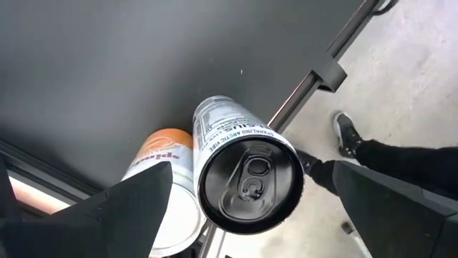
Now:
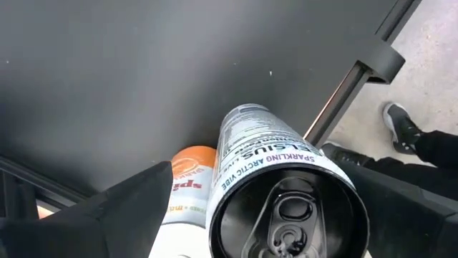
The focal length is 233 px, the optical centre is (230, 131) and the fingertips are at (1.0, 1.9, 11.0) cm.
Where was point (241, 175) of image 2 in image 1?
[224, 141]
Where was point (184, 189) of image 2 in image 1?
[166, 159]
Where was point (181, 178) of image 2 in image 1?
[161, 151]
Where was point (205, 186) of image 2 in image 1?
[182, 158]
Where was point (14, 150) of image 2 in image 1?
out of view
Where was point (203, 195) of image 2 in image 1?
[181, 163]
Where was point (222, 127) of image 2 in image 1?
[198, 113]
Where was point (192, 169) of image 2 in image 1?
[169, 145]
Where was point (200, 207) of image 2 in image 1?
[179, 172]
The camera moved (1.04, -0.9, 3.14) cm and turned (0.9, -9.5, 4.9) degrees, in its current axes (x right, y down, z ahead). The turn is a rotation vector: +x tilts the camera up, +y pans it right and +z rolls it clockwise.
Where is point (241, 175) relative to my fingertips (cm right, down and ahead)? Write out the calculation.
Match in image 1: (224, 141)
Lens distortion: small
Without the rotation = (224, 141) rotated by (-0.9, 9.5, -4.9) degrees = (264, 144)
Shift in y = 144 - 175 = -31 px
Pixels from centre = 144 - 131 = 13 px
Depth = (focal length × move down - pixels from centre × move ahead) / shift = (233 × (-0.9) - 13 × 3.14) / (-31) = (-209.7 - 40.82) / (-31) = -250.52 / (-31) = 8.1 cm
Right of the camera = (x - centre x) × depth / focal length = (241 - 230) × 8.1 / 233 = 0.4 cm
Down from the camera = (y - centre y) × depth / focal length = (175 - 131) × 8.1 / 233 = 1.5 cm
From the fingertips = (right, down, depth) - fingertips = (0.4, 1.5, 8.1) - (1.0, 1.9, 11.0) = (-0.6, -0.4, -2.9) cm
Between the fingers? maybe
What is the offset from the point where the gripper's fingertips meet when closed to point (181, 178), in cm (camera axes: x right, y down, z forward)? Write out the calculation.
Match in image 1: (161, 151)
Lens distortion: small
Without the rotation = (161, 151) rotated by (-0.9, 9.5, -4.9) degrees = (203, 158)
Shift in x = 203 - 181 = 22 px
Pixels from centre = 203 - 230 = -27 px
Depth = (focal length × move right - pixels from centre × move ahead) / shift = (233 × 1.04 - (-27) × 3.14) / 22 = (242.32 - (-84.78)) / 22 = 327.1 / 22 = 14.9 cm
Right of the camera = (x - centre x) × depth / focal length = (181 - 230) × 14.9 / 233 = -3.1 cm
Down from the camera = (y - centre y) × depth / focal length = (178 - 131) × 14.9 / 233 = 3.0 cm
From the fingertips = (right, down, depth) - fingertips = (-3.1, 3.0, 14.9) - (1.0, 1.9, 11.0) = (-4.1, 1.1, 3.9) cm
Between the fingers? no
